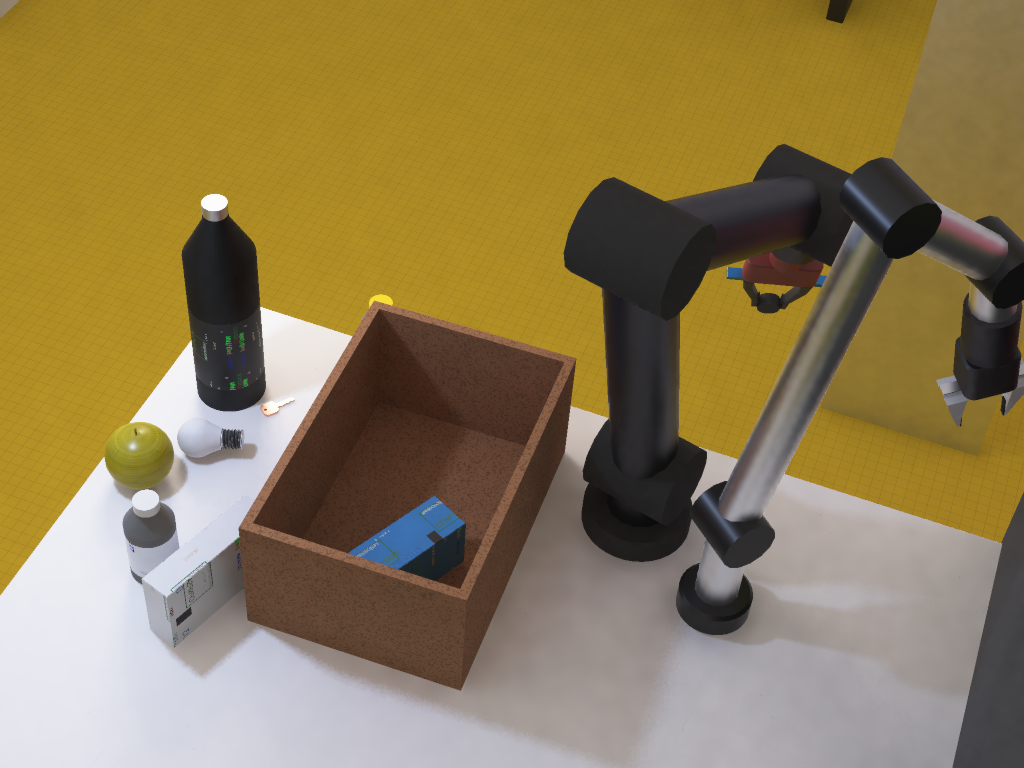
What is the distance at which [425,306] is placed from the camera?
11.597ft

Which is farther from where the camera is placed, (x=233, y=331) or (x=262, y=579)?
(x=233, y=331)

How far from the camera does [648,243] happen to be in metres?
1.540

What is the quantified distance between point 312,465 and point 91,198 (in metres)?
1.982

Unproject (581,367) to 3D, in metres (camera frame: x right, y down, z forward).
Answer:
(0.144, -0.034, 3.437)

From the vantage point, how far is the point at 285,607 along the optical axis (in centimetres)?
185.0

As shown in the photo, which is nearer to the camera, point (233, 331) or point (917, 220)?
point (917, 220)

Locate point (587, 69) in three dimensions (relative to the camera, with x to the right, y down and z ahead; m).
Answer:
(0.189, -0.788, 4.154)

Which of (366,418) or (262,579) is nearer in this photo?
(262,579)

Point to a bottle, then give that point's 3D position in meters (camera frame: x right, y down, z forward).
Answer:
[149, 533], at (-0.406, 0.167, 1.857)

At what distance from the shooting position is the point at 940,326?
123.47 inches

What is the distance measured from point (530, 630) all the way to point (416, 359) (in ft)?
1.226

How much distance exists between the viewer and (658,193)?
3.838 metres

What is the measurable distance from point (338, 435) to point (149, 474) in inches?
9.00

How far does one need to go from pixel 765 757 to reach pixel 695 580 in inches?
8.79

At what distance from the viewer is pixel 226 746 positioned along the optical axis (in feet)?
5.850

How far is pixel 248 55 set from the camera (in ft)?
13.488

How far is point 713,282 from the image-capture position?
3.640 m
